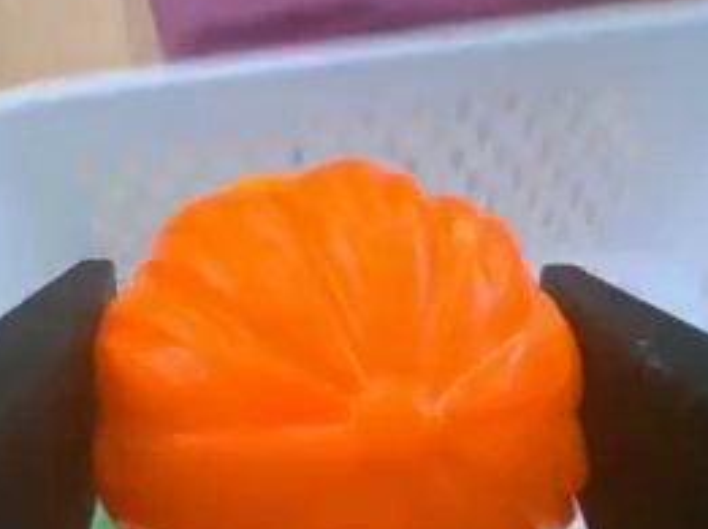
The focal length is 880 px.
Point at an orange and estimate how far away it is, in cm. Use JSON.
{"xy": [343, 465], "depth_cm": 7.9}
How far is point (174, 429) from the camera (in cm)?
8.3
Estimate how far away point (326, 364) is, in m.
0.082
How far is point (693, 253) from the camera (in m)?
0.231
